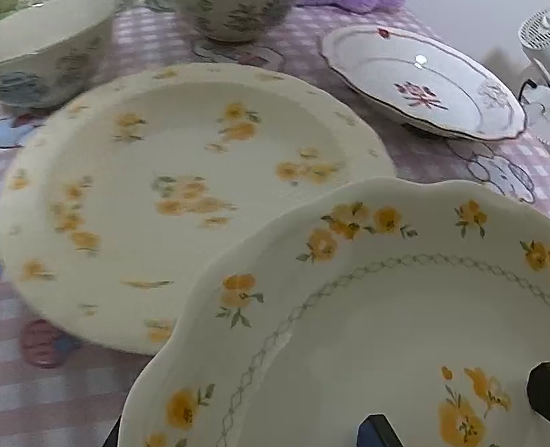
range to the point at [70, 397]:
148 millimetres.
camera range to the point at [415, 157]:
272 millimetres.
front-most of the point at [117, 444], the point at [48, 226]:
The point at [117, 444].
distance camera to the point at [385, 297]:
135 millimetres.
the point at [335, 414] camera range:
114 millimetres.
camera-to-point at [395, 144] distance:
280 millimetres.
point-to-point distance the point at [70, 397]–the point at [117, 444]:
87 millimetres.
